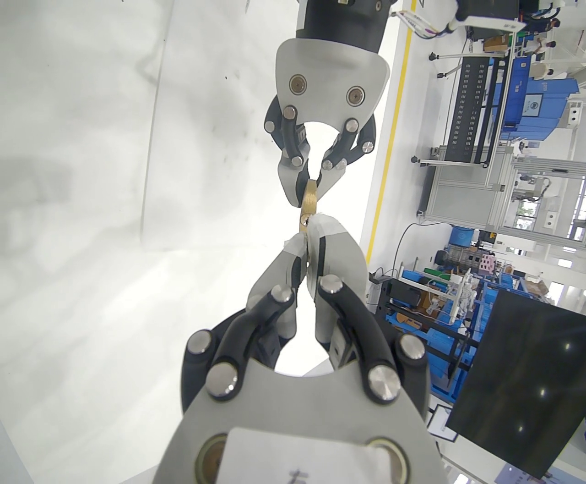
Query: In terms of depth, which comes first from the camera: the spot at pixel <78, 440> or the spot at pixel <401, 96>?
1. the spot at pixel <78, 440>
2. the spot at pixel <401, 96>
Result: 1
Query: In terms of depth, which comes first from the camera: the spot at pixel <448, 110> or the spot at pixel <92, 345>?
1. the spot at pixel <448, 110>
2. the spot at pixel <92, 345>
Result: 2
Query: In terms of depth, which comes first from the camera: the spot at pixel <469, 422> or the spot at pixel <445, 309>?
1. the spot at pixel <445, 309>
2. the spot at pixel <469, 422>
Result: 2
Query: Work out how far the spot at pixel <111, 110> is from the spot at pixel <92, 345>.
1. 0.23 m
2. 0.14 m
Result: 1
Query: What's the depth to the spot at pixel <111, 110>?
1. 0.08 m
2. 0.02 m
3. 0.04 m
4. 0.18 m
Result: 4
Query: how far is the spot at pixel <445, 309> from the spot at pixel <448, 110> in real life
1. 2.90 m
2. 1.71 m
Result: 1
